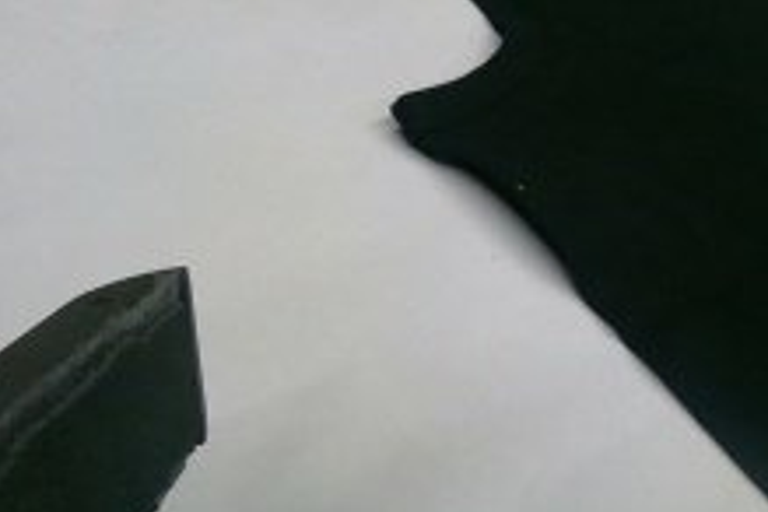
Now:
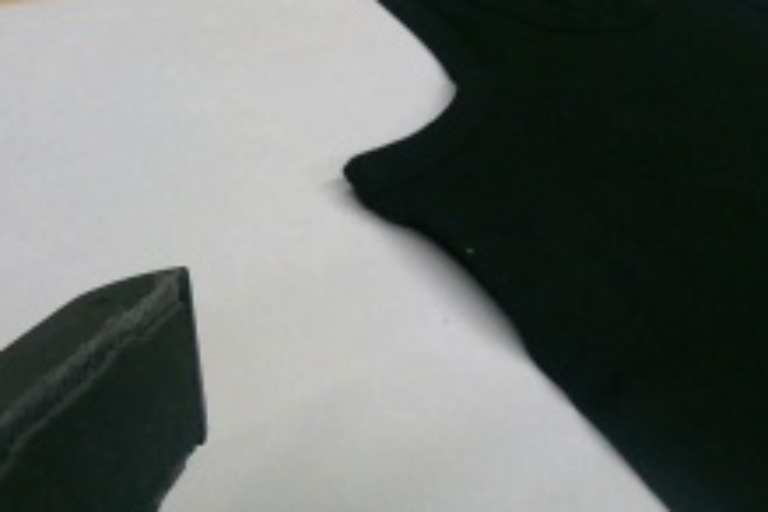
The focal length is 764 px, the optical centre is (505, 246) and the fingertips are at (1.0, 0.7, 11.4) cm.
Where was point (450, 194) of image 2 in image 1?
[497, 136]
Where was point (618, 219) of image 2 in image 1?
[666, 168]
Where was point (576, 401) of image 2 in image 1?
[625, 338]
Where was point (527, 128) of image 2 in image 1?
[574, 78]
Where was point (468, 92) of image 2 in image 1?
[514, 43]
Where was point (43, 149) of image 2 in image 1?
[93, 77]
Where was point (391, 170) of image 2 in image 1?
[438, 111]
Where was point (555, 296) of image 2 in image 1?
[603, 237]
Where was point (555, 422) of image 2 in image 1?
[603, 362]
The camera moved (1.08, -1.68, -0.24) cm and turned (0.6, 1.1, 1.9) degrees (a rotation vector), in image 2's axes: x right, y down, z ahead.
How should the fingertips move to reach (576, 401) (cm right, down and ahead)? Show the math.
In image 1: (625, 338)
Lens distortion: small
With the camera's turn undone = (625, 338) rotated by (-0.6, -1.1, -1.9) degrees = (613, 342)
Disparity in y = 342 - 401 = -59 px
Pixels from centre = 342 - 246 = 96 px
Depth = (focal length * move down - pixels from centre * move ahead) / disparity = (764 * (-1.68) - 96 * (-0.24)) / (-59) = (-1283.52 - (-23.04)) / (-59) = -1260.48 / (-59) = 21.4 cm
Right of the camera = (x - centre x) * depth / focal length = (576 - 505) * 21.4 / 764 = 2.0 cm
Down from the camera = (y - centre y) * depth / focal length = (401 - 246) * 21.4 / 764 = 4.3 cm
Offset = (right, down, depth) - fingertips = (2.0, 4.3, 21.4) - (1.0, 0.7, 11.4) = (1.0, 3.6, 10.0) cm
If I closed now, would that point be between the fingertips? no
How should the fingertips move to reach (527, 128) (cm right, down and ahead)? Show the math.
In image 1: (574, 78)
Lens distortion: small
With the camera's turn undone = (574, 78) rotated by (-0.6, -1.1, -1.9) degrees = (554, 85)
Disparity in y = 85 - 128 = -43 px
Pixels from centre = 85 - 246 = -161 px
Depth = (focal length * move down - pixels from centre * move ahead) / disparity = (764 * (-1.68) - (-161) * (-0.24)) / (-43) = (-1283.52 - 38.64) / (-43) = -1322.16 / (-43) = 30.7 cm
Right of the camera = (x - centre x) * depth / focal length = (527 - 505) * 30.7 / 764 = 0.9 cm
Down from the camera = (y - centre y) * depth / focal length = (128 - 246) * 30.7 / 764 = -4.7 cm
Offset = (right, down, depth) - fingertips = (0.9, -4.7, 30.7) - (1.0, 0.7, 11.4) = (-0.1, -5.4, 19.3) cm
If I closed now, would that point be between the fingertips? no
